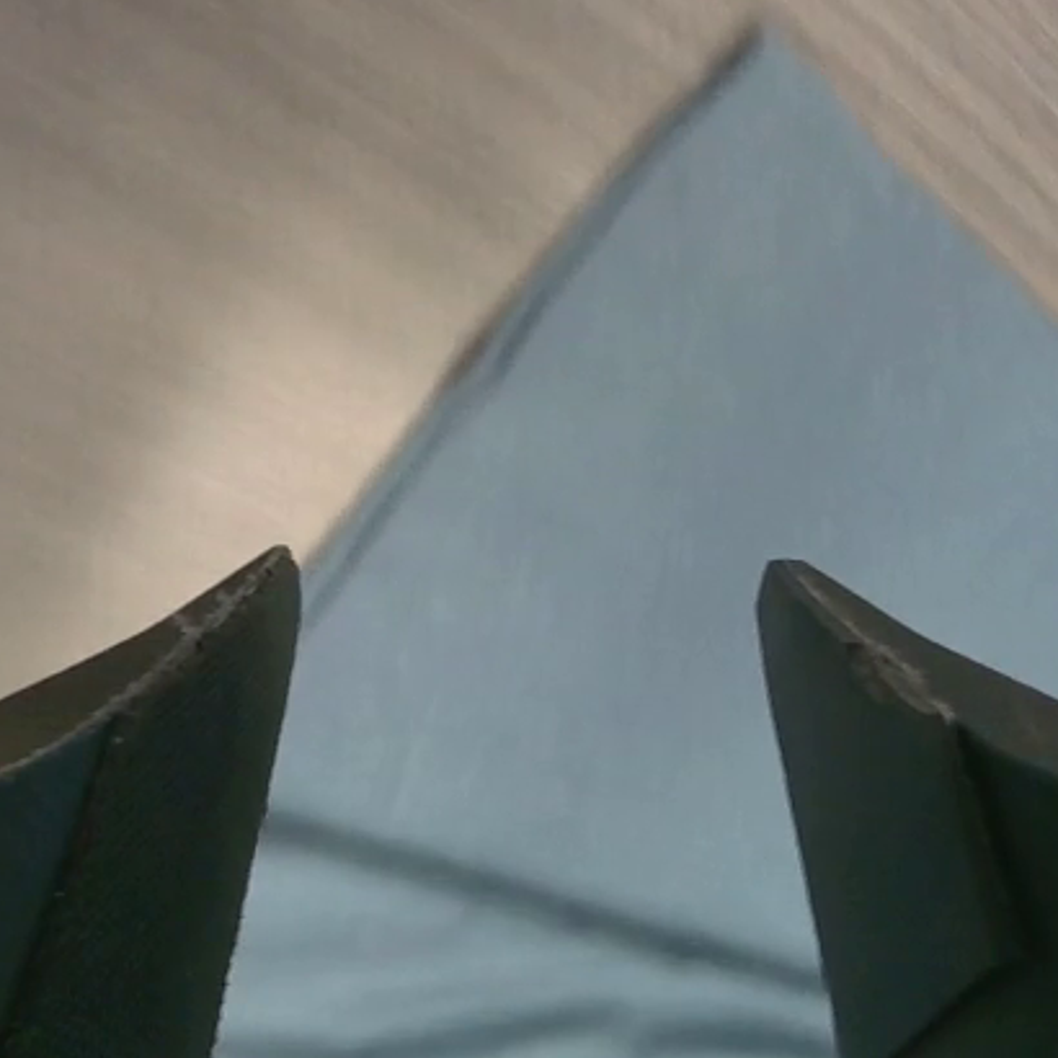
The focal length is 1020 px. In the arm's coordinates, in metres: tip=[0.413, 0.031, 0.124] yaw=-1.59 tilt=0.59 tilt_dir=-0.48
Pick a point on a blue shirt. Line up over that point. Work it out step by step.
Blue shirt: pixel (816, 473)
Going straight down, the gripper lands at: (410, 378)
Gap right in the image ≈ 0.116 m
Gap up in the image ≈ -0.037 m
Image right, in the arm's axes = (cos(yaw), sin(yaw)) = (cos(-1.59), sin(-1.59)) = (-0.019, -1.000)
Image up, in the arm's axes = (-sin(yaw), cos(yaw)) = (1.000, -0.019)
Move = gap right * image right + gap up * image up = 0.116 * (-0.019, -1.000) + (-0.037) * (1.000, -0.019) = (-0.039, -0.115) m
Target = tip + move = (0.413, 0.031) + (-0.039, -0.115) = (0.374, -0.084) m
Length of the move = sqrt((-0.039)^2 + (-0.115)^2) = 0.121 m
Lined up before the move (within 0.02 m)? 0.121 >= 0.02, so no
